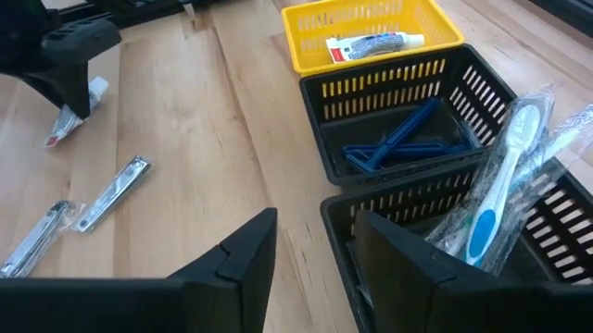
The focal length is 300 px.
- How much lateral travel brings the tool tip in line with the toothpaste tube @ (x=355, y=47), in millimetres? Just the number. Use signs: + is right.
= 52
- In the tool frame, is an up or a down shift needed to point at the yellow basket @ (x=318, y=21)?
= up
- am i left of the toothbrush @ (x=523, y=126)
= Yes
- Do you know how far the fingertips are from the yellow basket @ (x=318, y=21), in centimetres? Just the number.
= 29.2
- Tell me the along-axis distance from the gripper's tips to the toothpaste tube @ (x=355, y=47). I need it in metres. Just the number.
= 0.237
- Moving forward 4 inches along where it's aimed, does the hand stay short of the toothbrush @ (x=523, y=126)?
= No
